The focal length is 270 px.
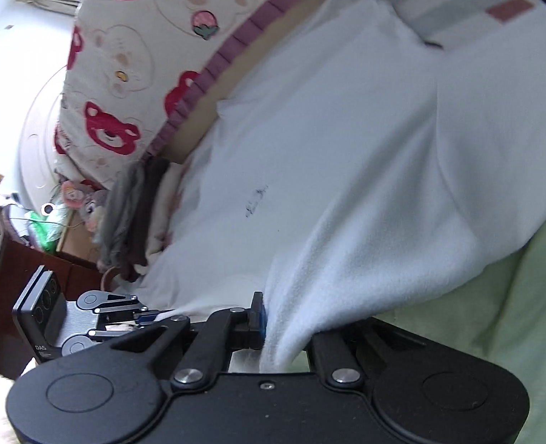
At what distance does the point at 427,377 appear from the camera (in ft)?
0.155

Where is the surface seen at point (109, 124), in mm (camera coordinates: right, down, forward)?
(-545, -336, 731)

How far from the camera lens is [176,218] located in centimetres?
68.1

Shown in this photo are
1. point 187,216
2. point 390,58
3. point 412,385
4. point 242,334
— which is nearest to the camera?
point 412,385

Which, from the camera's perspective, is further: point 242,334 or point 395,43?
point 395,43

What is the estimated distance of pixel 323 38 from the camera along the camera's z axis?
39.2 centimetres

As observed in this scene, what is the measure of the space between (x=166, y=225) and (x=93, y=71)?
0.529m

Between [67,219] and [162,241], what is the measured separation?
72.5 centimetres

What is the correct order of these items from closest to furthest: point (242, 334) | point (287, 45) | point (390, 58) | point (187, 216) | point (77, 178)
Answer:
point (242, 334)
point (390, 58)
point (287, 45)
point (187, 216)
point (77, 178)

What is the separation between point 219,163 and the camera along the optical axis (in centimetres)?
53.7

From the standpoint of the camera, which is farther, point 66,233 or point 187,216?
point 66,233

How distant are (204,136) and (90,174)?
0.548m

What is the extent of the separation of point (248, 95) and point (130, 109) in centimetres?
39.4

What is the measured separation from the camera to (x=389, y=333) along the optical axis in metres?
0.074

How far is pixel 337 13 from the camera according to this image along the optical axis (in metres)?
0.393

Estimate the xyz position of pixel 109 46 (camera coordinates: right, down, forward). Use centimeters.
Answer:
(-42.4, -46.9, 48.6)

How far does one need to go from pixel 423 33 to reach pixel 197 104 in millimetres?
609

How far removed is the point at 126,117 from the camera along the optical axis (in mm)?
707

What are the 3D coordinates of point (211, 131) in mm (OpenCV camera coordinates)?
(-176, -260, 722)

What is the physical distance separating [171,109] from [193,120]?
76 mm

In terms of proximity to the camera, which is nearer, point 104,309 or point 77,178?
point 104,309

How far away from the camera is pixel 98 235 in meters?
0.581

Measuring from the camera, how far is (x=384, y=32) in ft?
0.880
